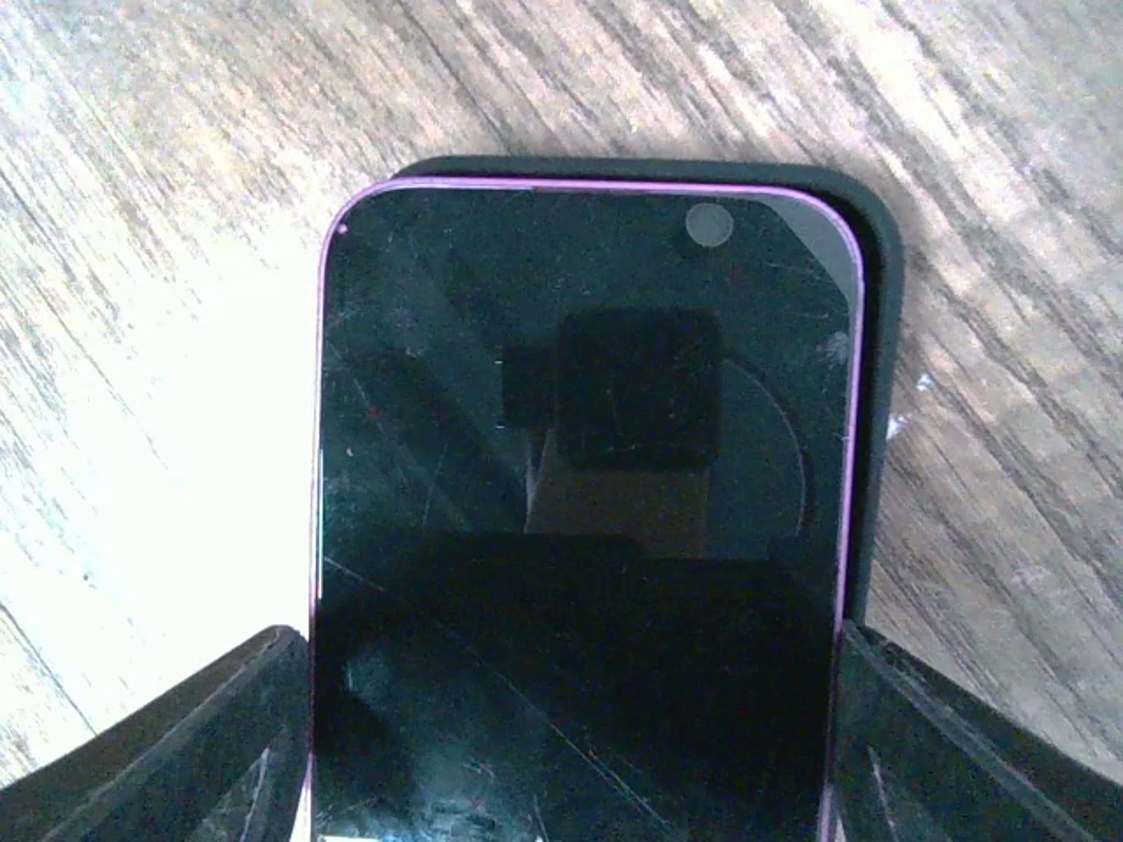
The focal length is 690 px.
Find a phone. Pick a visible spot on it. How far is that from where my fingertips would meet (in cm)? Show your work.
Where the fingertips would meet: at (569, 668), depth ≈ 9.5 cm
Phone: at (590, 381), depth ≈ 8.8 cm
Forward = object depth - fingertip depth = 8.8 - 9.5 = -0.7 cm
Right of the fingertips ≈ 0.3 cm
Down from the fingertips ≈ -3.9 cm
Total distance = √(forward² + right² + down²) = √((-0.7)² + 0.3² + (-3.9)²) = 4.0 cm
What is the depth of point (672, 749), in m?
0.09
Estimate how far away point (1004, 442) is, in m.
0.10
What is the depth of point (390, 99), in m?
0.11
